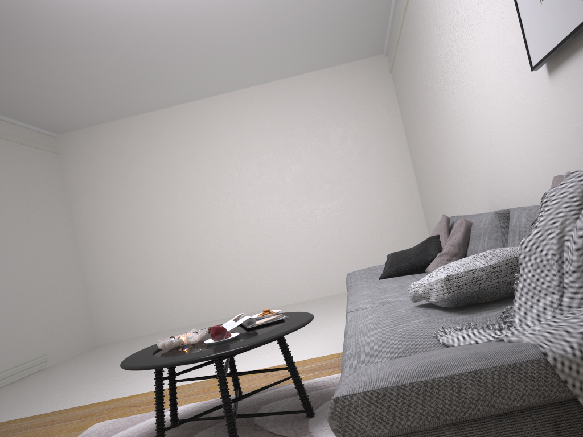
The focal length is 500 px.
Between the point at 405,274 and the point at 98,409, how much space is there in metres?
2.25

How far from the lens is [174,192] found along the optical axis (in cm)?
743

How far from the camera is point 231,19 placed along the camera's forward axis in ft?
16.9

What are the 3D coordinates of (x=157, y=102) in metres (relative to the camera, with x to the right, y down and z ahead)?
(-2.18, -1.66, 7.15)

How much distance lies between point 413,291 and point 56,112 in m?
6.27

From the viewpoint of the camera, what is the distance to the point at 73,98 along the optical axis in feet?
20.7

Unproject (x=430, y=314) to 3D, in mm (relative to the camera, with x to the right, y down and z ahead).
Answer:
(416, 335, 1771)

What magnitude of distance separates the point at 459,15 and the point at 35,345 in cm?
587

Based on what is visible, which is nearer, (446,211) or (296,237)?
(446,211)

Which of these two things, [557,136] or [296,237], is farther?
[296,237]

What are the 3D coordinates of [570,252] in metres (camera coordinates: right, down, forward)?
(0.63, 0.08, 1.23)

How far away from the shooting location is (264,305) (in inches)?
286

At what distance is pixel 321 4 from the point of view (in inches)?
208

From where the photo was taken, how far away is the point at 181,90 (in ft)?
22.6

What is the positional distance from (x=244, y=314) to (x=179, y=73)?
4.43 metres

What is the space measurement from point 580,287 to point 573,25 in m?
1.19

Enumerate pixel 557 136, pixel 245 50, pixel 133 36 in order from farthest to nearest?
pixel 245 50
pixel 133 36
pixel 557 136

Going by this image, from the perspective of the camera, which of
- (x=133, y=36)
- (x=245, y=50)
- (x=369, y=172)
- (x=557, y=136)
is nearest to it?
(x=557, y=136)

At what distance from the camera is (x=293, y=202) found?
7284 millimetres

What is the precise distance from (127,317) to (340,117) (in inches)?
168

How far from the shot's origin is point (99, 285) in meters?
7.48

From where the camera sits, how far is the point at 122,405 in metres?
3.37

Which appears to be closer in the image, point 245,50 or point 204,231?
point 245,50
